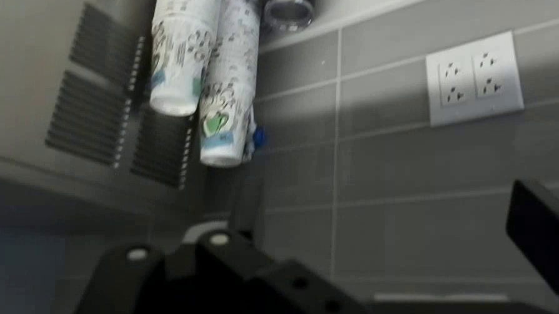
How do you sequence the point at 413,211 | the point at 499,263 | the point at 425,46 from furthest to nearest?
the point at 425,46 → the point at 413,211 → the point at 499,263

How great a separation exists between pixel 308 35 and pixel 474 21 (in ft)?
0.78

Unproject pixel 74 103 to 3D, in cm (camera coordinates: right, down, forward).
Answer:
(-22.1, -5.9, 50.4)

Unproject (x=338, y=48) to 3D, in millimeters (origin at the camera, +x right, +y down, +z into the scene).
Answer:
(81, -149, 621)

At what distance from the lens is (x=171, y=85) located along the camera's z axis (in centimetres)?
52.4

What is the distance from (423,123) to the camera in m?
0.51

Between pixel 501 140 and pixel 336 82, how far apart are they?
227mm

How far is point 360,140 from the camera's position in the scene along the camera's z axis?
550mm

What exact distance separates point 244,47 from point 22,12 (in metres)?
0.26

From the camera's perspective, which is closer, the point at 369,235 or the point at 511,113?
the point at 511,113

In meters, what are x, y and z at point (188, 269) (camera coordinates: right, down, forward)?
(-0.022, 0.027, 0.113)

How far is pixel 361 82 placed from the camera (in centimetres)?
57.7

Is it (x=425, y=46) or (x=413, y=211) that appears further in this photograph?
(x=425, y=46)

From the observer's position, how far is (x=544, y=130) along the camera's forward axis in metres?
0.43

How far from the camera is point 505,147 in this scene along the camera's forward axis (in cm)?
44.4

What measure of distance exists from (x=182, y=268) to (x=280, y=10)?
56.6 centimetres

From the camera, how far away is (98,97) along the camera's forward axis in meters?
0.53

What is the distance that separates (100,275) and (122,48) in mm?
503

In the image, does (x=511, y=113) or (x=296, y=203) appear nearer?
(x=511, y=113)

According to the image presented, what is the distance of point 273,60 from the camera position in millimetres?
690

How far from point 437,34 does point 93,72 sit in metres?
0.40

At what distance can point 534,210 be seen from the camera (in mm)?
140

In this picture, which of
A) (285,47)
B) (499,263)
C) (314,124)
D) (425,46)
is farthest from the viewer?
(285,47)
